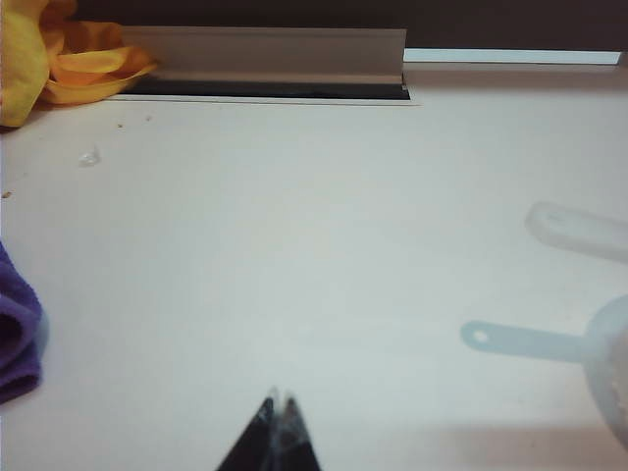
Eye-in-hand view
* **depth reading for the spot at pixel (64, 300) (mm):** 276
* **the spot at pixel (16, 82) distance from the spot at pixel (115, 447) (mm):** 408
* **the spot at pixel (115, 447) distance from lens (mm):** 204
* **extra depth of the spot at pixel (146, 28) over the spot at pixel (16, 82) (mm):** 121
* **range to the spot at pixel (168, 40) (mm):** 573
* **the spot at pixel (353, 258) distance from viewpoint (mm):** 306
* **depth of the spot at pixel (94, 310) (mm):** 270
